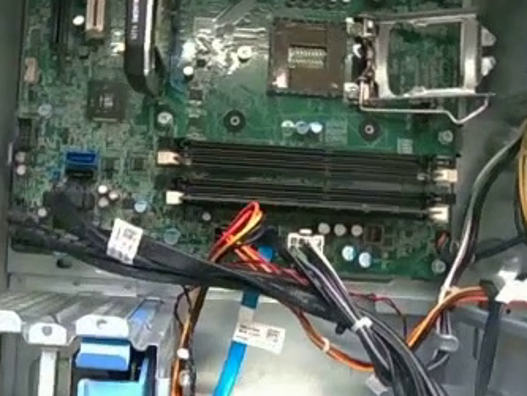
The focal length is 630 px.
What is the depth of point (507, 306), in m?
0.278
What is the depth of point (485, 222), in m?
0.360
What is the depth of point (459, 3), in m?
0.351
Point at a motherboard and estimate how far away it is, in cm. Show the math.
Position in the image: (250, 26)
Opposite edges: (25, 29), (476, 65)
Size in pixels = √((476 - 25)² + (65 - 29)²) = 452 px
True size ≈ 24.6 cm
Depth = focal length × true size / size in pixels = 630 × 24.6 / 452 = 34.3 cm
